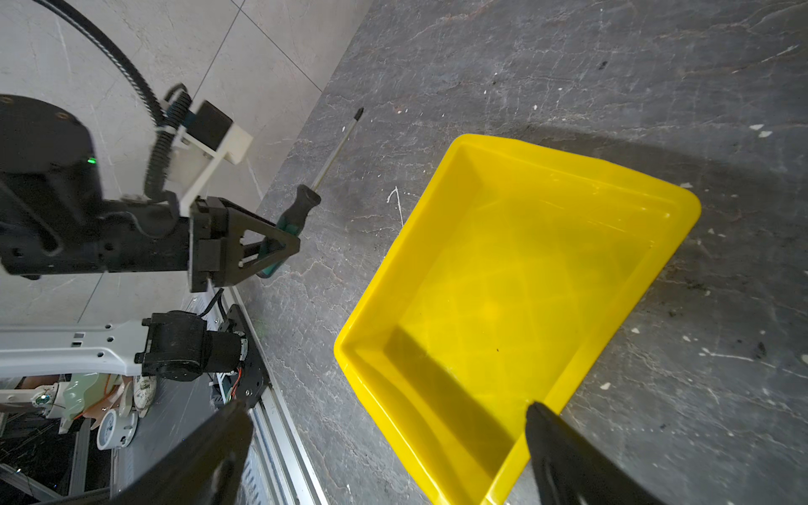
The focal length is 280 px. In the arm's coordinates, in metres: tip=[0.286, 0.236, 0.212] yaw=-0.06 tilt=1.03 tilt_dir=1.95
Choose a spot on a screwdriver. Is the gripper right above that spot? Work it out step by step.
Screwdriver: pixel (307, 200)
Going straight down, the gripper lands at: (516, 395)
Gap right in the image ~ -0.166 m
Gap up in the image ~ 0.186 m
Image right, in the arm's axes = (cos(yaw), sin(yaw)) = (cos(-0.06), sin(-0.06)) = (0.998, -0.060)
Image up, in the arm's axes = (-sin(yaw), cos(yaw)) = (0.060, 0.998)
Move = gap right * image right + gap up * image up = -0.166 * (0.998, -0.060) + 0.186 * (0.060, 0.998) = (-0.155, 0.196) m
Target = tip + move = (0.286, 0.236) + (-0.155, 0.196) = (0.131, 0.432) m
Distance to move = sqrt((-0.155)**2 + 0.196**2) = 0.250 m
Lined up (within 0.02 m)? 0.250 >= 0.02, so no
